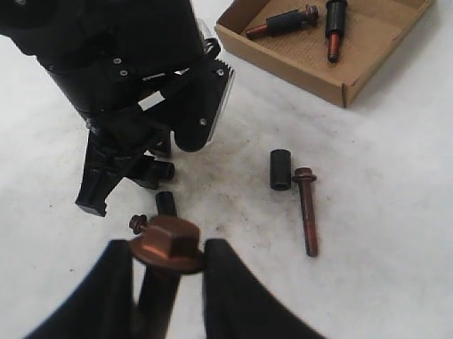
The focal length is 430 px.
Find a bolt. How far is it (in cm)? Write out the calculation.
Location: (303, 177)
Endpoints: (304, 167), (306, 252)
Size in the image = sqrt((306 - 304)^2 + (252 - 167)^2) = 85 px
Real size ≈ 7.2 cm
Distance from the camera = focal length * real size / size in the image = 430 * 7.2 / 85 = 36.4 cm
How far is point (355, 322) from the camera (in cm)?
33.0
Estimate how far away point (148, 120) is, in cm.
32.3
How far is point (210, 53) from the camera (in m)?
0.295
